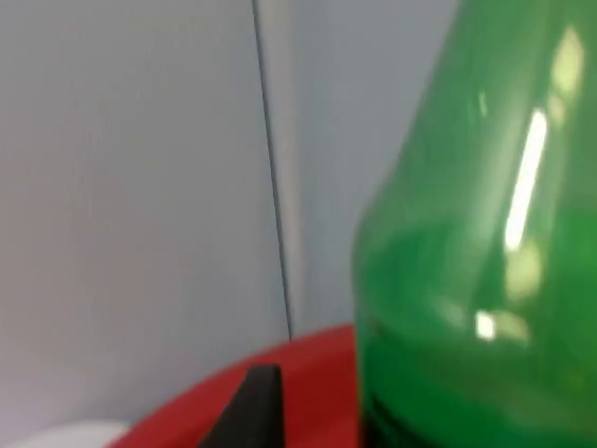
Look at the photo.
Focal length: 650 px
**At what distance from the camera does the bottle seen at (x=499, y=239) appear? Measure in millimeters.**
332 mm

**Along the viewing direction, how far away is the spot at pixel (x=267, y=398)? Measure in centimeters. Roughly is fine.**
10 cm

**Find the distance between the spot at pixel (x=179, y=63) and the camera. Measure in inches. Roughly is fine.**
10 in

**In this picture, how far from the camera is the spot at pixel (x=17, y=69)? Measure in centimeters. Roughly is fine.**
23 cm

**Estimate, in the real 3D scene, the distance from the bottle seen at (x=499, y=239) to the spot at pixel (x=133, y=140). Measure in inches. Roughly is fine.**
7 in

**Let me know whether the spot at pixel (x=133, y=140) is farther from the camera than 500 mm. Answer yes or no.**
No

